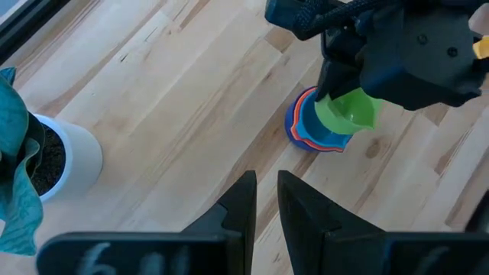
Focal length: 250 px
How much do the fingers need to go left or right to get in line with the white potted plant (metres)? Round it.

Left by 0.22 m.

0.2 m forward along the gripper axis — would that still leave it short of the white potted plant? Write 1 for yes and 0 for no.

0

